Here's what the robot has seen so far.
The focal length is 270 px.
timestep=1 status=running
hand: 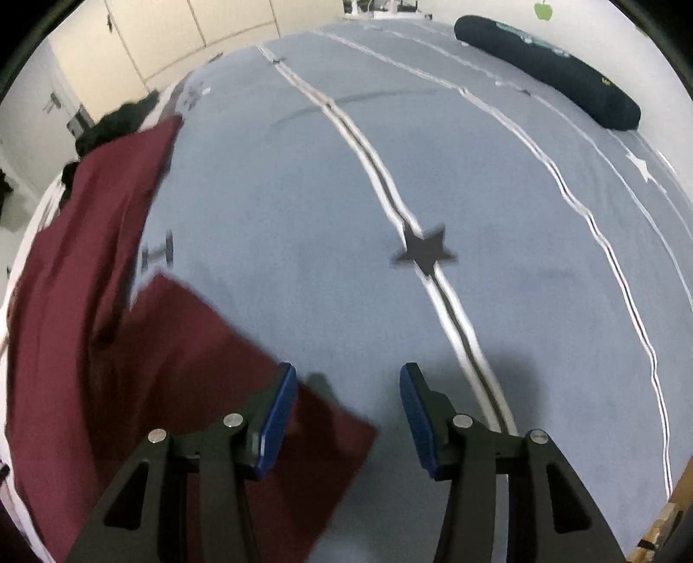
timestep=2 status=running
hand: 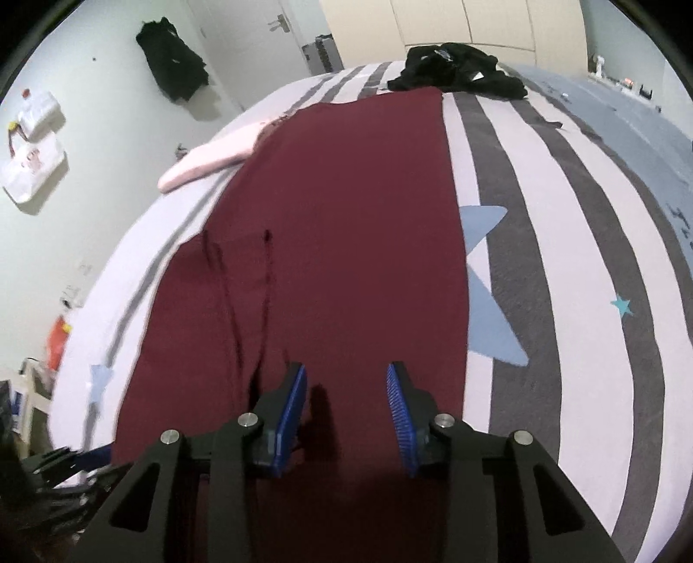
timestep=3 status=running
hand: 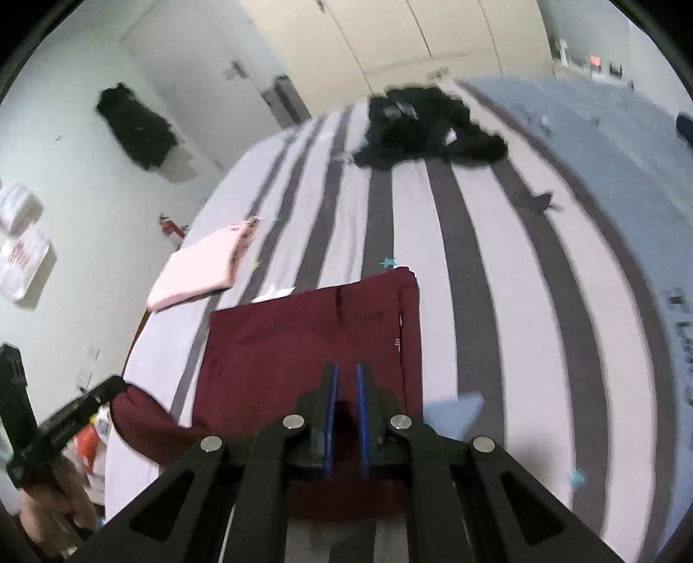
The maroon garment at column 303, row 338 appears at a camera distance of 9.8 inches.
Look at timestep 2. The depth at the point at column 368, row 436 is 4.8 inches.
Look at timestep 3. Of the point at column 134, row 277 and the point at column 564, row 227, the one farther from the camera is the point at column 134, row 277.
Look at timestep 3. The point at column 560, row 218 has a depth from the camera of 8.5 inches.
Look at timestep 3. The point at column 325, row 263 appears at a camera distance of 12.6 inches.
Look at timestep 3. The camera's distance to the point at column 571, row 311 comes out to 6.6 inches.
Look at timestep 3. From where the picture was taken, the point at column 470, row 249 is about 9.7 inches away.
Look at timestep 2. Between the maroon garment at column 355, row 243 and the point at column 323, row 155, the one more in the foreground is the maroon garment at column 355, row 243.
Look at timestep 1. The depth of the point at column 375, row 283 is 5.8 inches.
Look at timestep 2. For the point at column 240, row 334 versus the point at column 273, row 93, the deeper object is the point at column 273, row 93.
